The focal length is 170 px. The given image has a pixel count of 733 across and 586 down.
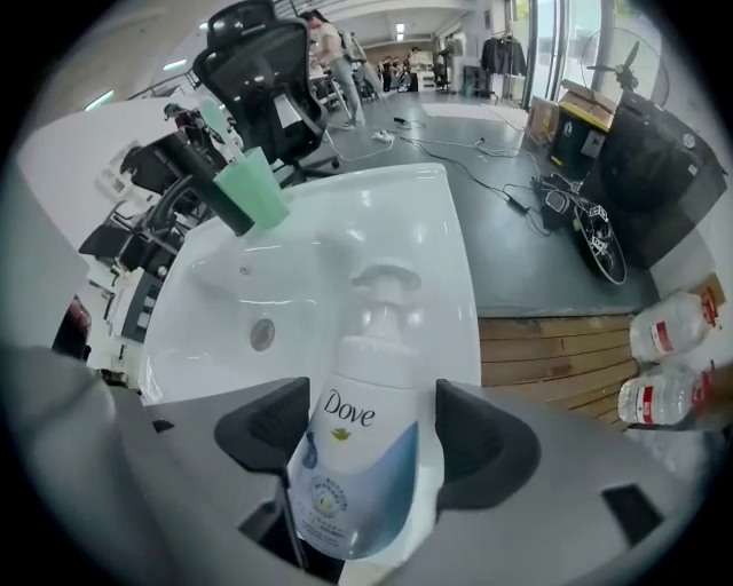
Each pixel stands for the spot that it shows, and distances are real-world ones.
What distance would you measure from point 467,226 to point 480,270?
27.3 centimetres

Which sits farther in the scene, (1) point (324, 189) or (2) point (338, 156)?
(2) point (338, 156)

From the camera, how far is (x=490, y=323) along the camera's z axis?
652 millimetres

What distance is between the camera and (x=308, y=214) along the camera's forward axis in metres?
0.22

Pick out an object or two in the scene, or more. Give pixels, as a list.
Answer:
- white basin [299,264]
- drain [261,333]
- white Dove pump bottle [361,459]

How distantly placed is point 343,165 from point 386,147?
45.9cm

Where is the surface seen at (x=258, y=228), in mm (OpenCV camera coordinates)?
(-183, -111, 242)

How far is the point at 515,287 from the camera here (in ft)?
2.02

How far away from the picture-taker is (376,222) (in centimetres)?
19.1

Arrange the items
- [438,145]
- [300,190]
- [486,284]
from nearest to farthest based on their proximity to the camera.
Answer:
[300,190] → [486,284] → [438,145]

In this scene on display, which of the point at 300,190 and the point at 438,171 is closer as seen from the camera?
the point at 438,171

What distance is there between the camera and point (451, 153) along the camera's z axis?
1.11 meters

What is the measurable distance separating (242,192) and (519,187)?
145.7cm

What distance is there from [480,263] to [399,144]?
4.677ft

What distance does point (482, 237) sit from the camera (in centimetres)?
74.7

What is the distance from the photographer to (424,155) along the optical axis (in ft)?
3.79

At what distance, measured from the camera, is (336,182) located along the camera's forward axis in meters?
0.22

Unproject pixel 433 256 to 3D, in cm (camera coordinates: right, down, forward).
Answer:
(6.4, -4.1, 17.0)
